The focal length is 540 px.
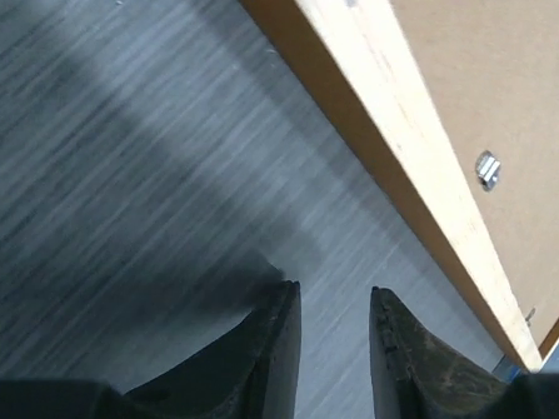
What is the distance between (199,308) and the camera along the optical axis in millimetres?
130

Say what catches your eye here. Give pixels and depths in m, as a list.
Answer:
- table (334, 297): 0.170 m

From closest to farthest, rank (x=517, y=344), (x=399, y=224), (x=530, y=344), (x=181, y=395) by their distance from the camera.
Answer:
(x=181, y=395), (x=399, y=224), (x=517, y=344), (x=530, y=344)

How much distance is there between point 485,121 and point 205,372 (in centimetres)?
10.7

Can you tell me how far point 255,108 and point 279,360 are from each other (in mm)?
50

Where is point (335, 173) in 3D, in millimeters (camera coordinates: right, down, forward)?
(15, -9, 140)

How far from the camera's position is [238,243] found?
128 mm

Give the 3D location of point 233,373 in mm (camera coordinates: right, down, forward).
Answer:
(-7, 25, 84)

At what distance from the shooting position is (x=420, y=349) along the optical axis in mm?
91

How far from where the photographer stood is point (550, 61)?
160mm

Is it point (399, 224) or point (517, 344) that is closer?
point (399, 224)

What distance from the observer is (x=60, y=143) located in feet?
0.292

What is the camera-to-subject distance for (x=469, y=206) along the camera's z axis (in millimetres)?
159

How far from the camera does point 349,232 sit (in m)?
0.159

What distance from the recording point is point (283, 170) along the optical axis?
5.00 inches

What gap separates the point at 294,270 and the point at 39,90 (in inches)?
3.29

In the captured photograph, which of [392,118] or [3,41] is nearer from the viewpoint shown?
[3,41]
